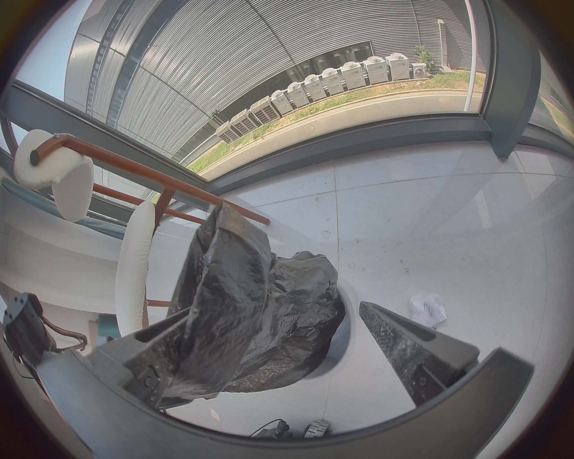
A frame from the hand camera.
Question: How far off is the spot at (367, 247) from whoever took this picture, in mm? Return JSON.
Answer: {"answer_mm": 420}

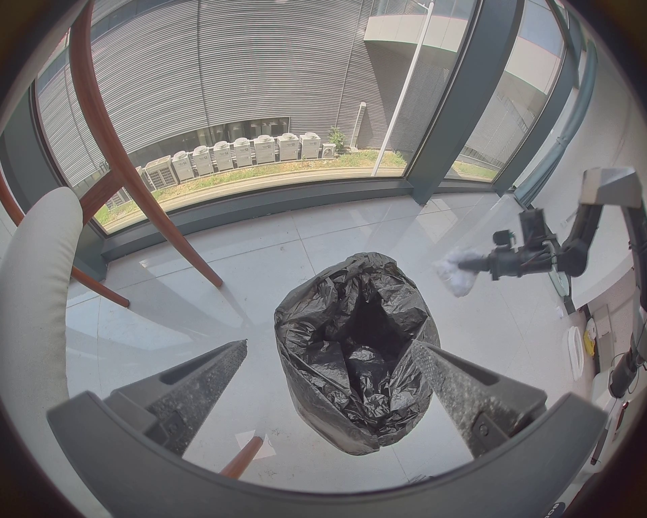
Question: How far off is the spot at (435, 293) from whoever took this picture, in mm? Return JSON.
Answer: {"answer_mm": 552}

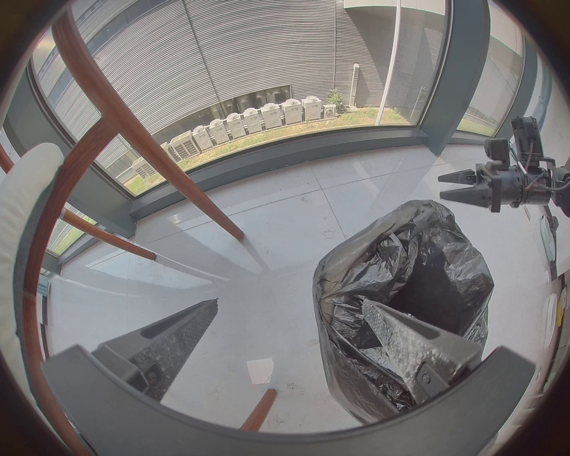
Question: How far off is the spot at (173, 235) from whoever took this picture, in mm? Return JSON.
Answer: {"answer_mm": 468}

